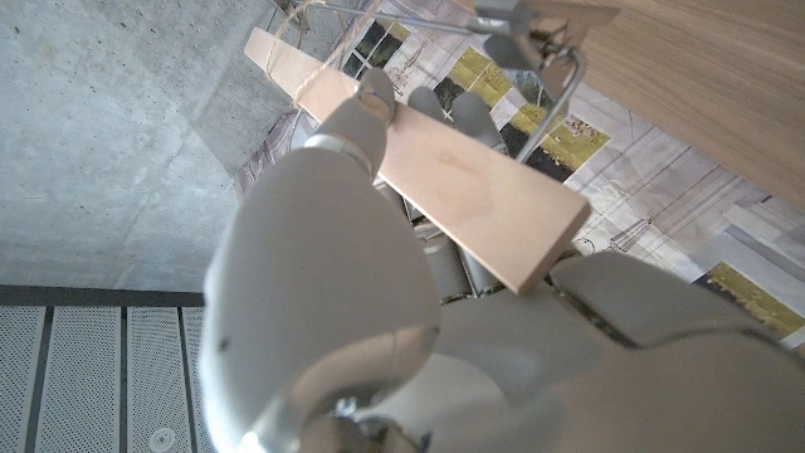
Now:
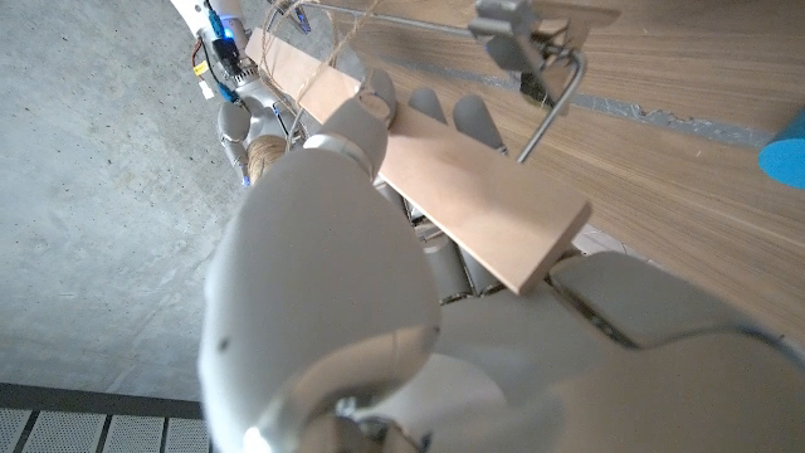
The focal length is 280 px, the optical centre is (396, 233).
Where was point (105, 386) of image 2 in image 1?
[111, 284]
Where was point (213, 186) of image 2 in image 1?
[162, 65]
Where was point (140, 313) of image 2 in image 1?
[122, 215]
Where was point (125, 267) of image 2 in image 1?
[88, 166]
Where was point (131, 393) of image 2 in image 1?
[138, 288]
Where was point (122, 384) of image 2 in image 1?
[127, 281]
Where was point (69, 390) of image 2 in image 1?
[77, 288]
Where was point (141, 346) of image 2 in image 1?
[134, 246]
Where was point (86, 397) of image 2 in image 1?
[95, 293]
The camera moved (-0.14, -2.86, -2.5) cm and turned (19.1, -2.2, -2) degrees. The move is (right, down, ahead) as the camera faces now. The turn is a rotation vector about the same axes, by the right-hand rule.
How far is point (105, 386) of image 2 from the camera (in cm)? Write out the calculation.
Match in image 1: (111, 284)
Lens distortion: small, but non-square pixels can throw off triangulation
Depth by eye: about 112.4 cm
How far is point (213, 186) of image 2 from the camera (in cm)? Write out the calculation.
Match in image 1: (162, 65)
Lens distortion: small, but non-square pixels can throw off triangulation
Depth by eye: about 94.6 cm
